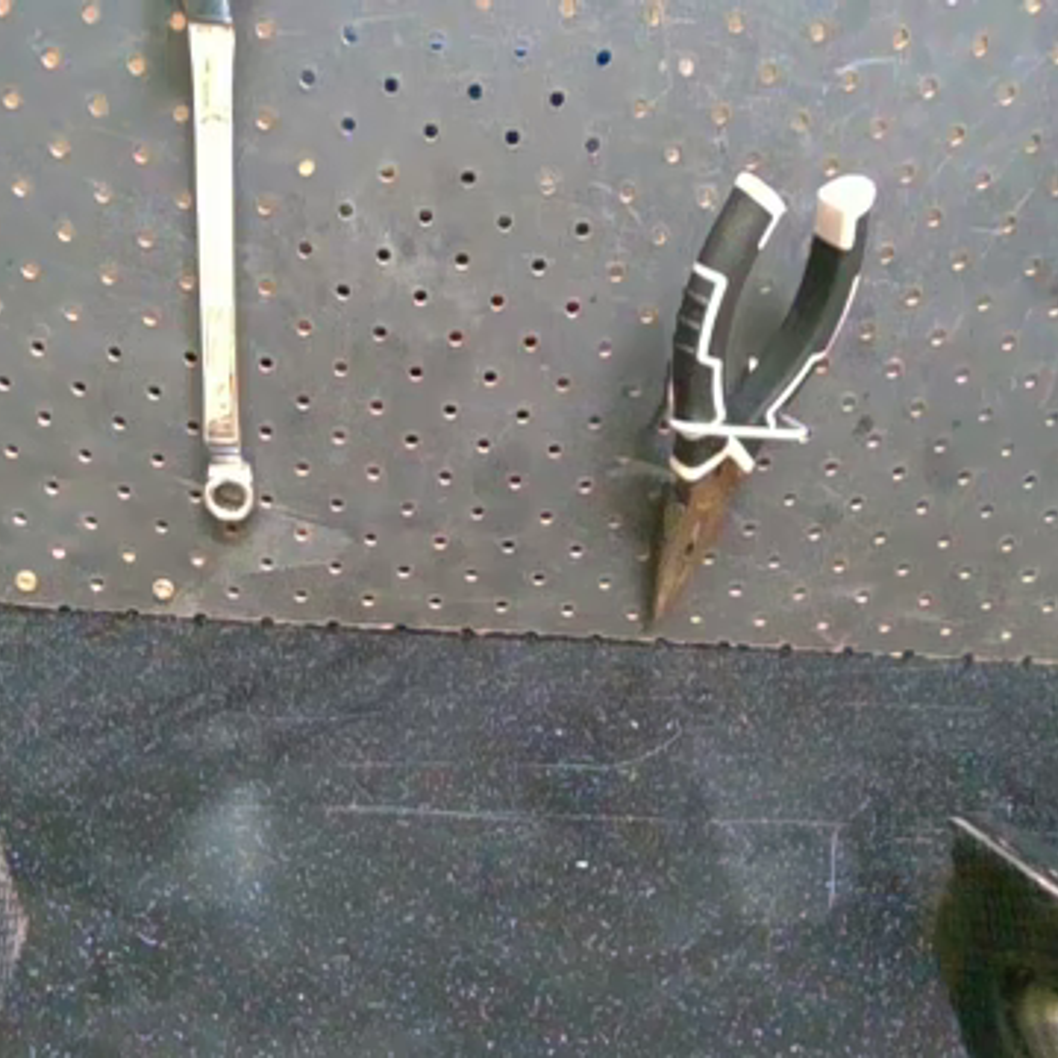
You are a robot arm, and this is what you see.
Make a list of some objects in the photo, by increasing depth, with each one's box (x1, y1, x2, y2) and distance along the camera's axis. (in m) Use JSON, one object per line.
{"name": "black pliers", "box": [652, 173, 876, 620], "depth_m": 0.309}
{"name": "metal wrench", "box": [182, 0, 256, 526], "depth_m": 0.354}

